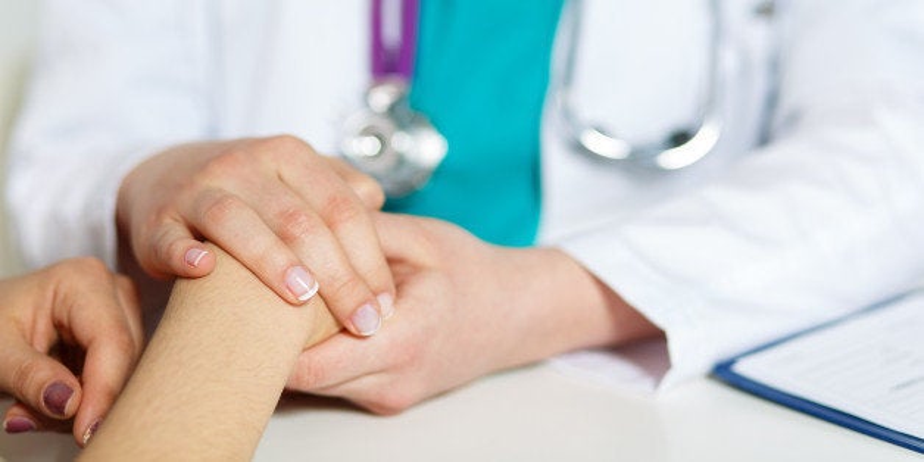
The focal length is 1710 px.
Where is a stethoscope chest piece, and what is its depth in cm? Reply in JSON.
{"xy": [393, 140], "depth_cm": 73.2}
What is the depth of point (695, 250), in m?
0.67
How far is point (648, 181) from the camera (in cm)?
80.3
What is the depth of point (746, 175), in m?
0.71
